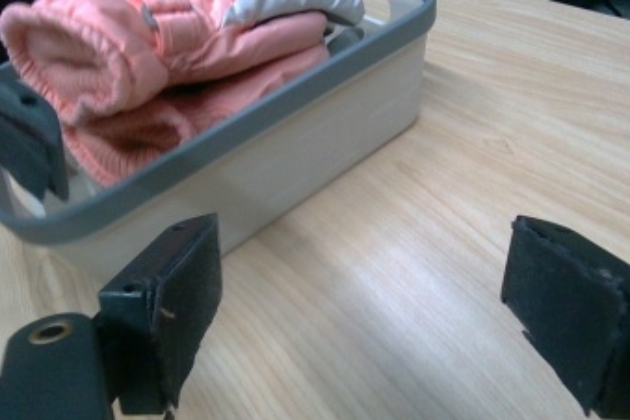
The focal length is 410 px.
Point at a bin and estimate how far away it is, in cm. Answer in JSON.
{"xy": [301, 140], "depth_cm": 22.9}
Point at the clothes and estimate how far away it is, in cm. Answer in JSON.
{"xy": [160, 64], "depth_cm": 19.0}
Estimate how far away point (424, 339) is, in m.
0.199
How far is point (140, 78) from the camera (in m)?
0.182
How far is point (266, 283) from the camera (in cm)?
23.4
